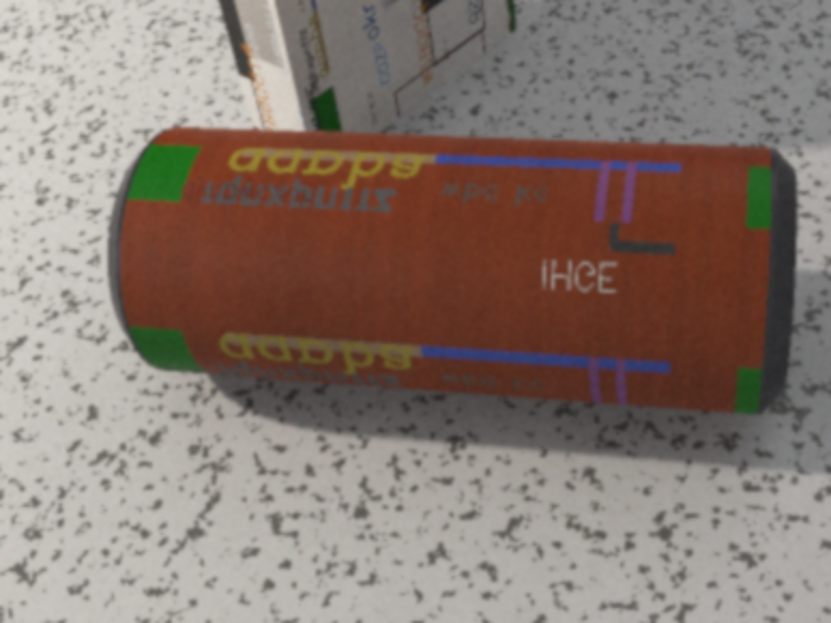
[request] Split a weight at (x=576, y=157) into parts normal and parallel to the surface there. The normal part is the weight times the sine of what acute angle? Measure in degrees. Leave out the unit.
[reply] 79
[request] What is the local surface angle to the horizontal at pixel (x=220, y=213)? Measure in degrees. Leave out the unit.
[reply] 30
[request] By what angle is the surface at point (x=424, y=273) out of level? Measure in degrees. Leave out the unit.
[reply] 51
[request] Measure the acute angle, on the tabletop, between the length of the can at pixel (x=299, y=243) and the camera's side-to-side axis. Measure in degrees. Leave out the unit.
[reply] 12
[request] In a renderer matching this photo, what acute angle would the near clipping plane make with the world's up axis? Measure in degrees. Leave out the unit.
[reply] 45
